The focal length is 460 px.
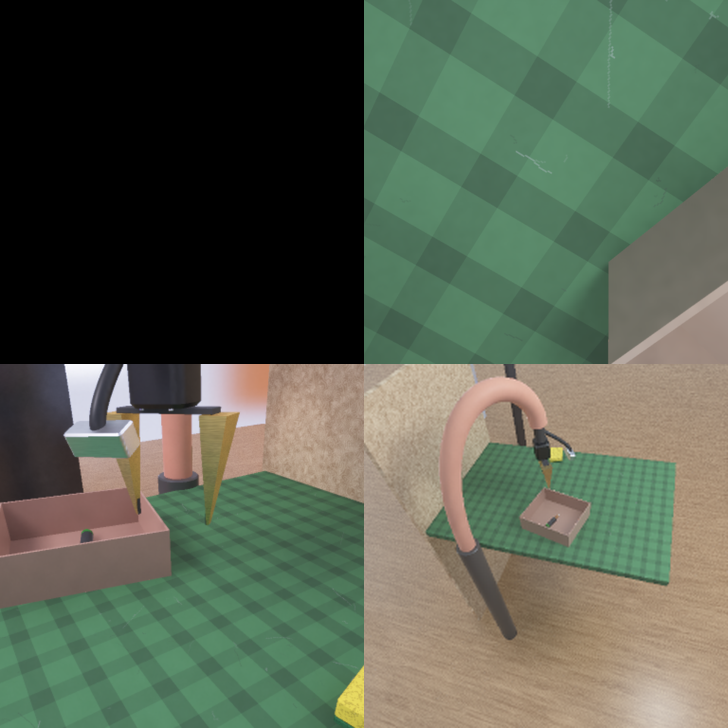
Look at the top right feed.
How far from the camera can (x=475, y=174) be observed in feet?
0.67

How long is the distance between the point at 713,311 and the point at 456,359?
13.0cm

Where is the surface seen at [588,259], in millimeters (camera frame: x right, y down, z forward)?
(19, 36, 211)

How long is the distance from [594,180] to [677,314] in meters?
0.07

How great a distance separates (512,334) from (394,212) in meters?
0.08

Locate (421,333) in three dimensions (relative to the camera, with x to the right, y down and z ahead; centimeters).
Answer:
(-6.2, 7.6, 23.8)

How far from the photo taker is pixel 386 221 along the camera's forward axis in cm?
21.7

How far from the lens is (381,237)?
0.723 feet

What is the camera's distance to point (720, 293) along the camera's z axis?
135 mm

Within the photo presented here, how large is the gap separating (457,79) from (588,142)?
0.06 m

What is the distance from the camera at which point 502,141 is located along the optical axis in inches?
7.72

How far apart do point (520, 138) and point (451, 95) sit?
1.29 inches

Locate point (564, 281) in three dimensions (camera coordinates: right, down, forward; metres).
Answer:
(0.009, 0.047, 0.217)

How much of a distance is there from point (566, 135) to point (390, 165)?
7.8 cm

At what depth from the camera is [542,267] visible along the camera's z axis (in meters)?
0.21

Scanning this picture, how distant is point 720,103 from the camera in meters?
0.18

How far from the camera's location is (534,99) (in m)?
0.19

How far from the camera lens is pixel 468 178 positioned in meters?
0.20
